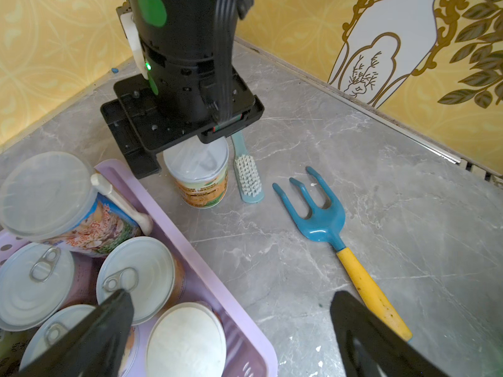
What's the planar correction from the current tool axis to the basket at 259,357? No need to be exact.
Right 27 mm; down 116 mm.
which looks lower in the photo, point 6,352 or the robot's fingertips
Point 6,352.
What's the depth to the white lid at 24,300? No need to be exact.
197 mm.
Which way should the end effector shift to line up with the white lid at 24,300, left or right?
Left.
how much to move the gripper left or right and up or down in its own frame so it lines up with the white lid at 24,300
Left 191 mm; down 93 mm.
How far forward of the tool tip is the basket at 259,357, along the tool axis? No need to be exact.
34 mm.
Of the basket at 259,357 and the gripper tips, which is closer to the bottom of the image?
The basket at 259,357.
